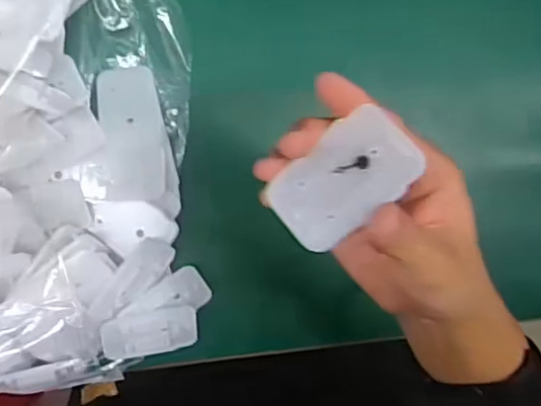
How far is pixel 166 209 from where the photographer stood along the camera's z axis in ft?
1.42

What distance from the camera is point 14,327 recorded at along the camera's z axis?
380 mm

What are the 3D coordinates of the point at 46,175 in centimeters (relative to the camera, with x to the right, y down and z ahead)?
(-16.0, -2.0, 41.2)

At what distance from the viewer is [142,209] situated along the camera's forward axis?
0.43 meters

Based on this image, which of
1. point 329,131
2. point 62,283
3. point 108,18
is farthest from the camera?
point 108,18

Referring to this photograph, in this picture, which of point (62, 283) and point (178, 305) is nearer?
point (62, 283)

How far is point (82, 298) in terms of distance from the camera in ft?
1.35

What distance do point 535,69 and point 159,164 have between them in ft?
1.62

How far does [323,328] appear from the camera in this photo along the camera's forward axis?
0.47 metres

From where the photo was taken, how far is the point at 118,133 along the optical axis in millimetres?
418

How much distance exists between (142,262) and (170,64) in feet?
0.49

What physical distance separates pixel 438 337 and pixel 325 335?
11.5 centimetres

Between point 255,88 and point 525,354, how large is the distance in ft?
0.86

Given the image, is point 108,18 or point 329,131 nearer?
point 329,131

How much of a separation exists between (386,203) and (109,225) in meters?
0.23

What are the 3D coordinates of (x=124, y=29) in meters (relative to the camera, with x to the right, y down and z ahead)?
(-0.110, -0.130, 0.433)

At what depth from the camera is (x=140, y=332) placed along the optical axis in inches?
17.27

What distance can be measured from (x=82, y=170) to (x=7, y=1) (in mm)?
124

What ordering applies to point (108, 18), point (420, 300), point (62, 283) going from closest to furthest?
point (420, 300)
point (62, 283)
point (108, 18)

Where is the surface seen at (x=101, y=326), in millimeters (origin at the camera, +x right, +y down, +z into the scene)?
(-123, 88, 426)

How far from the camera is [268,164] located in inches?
11.57

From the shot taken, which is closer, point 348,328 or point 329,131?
point 329,131

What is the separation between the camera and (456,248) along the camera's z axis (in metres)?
0.32
